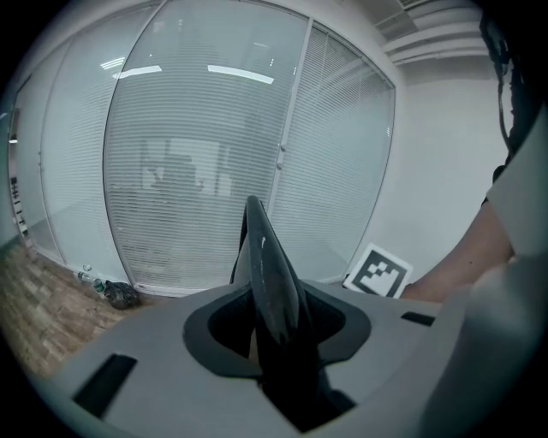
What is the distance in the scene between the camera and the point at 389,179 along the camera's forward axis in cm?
107.0

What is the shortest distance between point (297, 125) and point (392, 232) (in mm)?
1379

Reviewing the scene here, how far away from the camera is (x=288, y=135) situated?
697 millimetres

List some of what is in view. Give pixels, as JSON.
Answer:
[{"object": "folding chair", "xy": [260, 257]}]

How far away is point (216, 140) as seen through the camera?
1.947 feet

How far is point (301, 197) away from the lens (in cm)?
87.8

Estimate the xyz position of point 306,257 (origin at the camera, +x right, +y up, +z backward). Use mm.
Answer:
(280, -345, -1117)

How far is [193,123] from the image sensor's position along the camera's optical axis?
0.52 m

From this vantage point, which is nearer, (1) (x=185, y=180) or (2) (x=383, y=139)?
(1) (x=185, y=180)

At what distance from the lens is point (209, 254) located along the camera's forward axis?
821 mm

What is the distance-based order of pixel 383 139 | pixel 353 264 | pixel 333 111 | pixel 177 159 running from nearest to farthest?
pixel 177 159 < pixel 333 111 < pixel 383 139 < pixel 353 264

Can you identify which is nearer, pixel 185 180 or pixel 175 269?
pixel 185 180

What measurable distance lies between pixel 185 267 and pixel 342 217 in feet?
4.42

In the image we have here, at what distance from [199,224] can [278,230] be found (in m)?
0.53

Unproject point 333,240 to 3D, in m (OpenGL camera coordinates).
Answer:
(0.558, -0.211, -1.161)

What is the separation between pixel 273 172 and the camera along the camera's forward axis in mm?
755

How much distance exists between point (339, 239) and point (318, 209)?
0.48m

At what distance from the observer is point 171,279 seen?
79.5 centimetres
